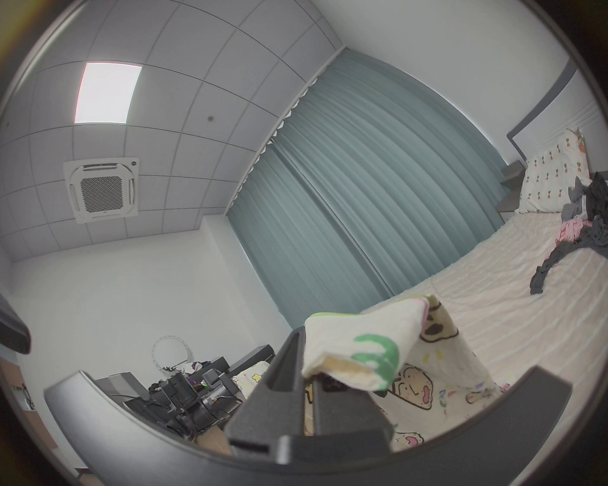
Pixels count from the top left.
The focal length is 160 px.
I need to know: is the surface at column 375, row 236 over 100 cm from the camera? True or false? true
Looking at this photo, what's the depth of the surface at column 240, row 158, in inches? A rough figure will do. 86 in.
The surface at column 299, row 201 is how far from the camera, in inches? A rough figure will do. 79 in or so.
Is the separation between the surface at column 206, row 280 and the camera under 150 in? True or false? true
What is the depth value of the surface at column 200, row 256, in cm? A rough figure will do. 259 cm.
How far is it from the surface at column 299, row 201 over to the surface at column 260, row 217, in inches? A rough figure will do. Roughly 30 in in a straight line.
